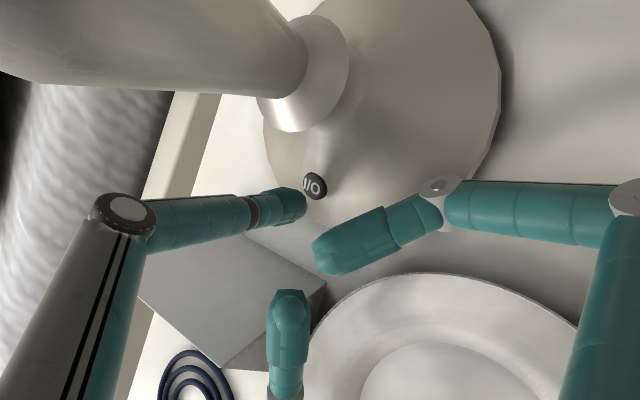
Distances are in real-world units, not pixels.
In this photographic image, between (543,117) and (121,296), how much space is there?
0.156 metres

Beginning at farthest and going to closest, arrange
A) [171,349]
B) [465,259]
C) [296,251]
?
[171,349] → [296,251] → [465,259]

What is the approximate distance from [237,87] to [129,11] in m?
0.045

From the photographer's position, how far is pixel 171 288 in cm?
19.2

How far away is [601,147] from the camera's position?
5.58 inches

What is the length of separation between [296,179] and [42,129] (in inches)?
24.32

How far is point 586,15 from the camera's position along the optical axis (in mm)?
146

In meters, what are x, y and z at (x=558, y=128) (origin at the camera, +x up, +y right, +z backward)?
(0.027, 0.091, -0.149)

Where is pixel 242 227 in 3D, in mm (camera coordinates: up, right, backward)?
(-9, -26, -131)

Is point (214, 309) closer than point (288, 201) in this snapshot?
No

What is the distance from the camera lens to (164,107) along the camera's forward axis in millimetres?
674

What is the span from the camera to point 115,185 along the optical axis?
2.198 ft

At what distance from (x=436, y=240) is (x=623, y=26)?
104 mm

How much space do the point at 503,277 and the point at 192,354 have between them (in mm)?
197

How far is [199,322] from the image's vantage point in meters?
0.174

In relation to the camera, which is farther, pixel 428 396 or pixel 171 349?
pixel 171 349

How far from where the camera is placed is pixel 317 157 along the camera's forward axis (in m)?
0.176

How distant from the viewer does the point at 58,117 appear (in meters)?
0.604

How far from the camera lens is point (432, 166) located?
0.160 meters

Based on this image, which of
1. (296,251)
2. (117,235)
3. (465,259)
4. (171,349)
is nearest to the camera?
(117,235)

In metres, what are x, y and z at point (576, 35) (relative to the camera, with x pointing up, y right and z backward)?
(0.062, 0.097, -0.147)

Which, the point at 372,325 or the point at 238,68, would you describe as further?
the point at 372,325

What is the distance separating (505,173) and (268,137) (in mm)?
120
